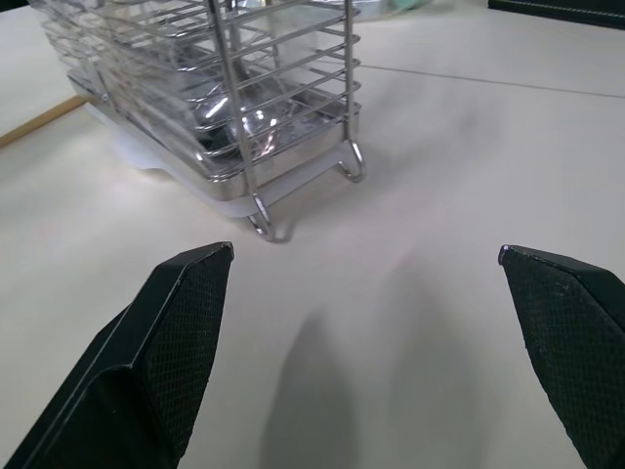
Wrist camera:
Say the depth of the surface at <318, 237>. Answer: About 16.4 cm.
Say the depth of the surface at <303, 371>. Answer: About 11.7 cm.
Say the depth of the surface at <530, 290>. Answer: About 8.6 cm.
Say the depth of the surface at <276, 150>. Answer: About 16.7 cm.
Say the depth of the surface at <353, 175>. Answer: About 19.3 cm.
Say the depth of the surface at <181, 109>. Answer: About 15.3 cm.
